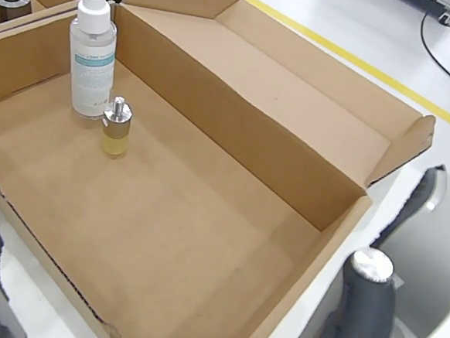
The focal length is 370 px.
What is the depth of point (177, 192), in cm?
34.7
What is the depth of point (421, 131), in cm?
38.9
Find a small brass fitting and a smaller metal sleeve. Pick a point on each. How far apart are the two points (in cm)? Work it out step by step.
Small brass fitting: at (116, 133), depth ≈ 33.7 cm
Smaller metal sleeve: at (14, 5), depth ≈ 39.6 cm
Gap across the image ≈ 18.8 cm
Depth gap = 39.6 - 33.7 = 5.9 cm
Straight-line distance = sqrt(gap across the image^2 + depth gap^2) = sqrt(18.8^2 + 5.9^2) = 19.7 cm
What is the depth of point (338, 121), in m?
0.43
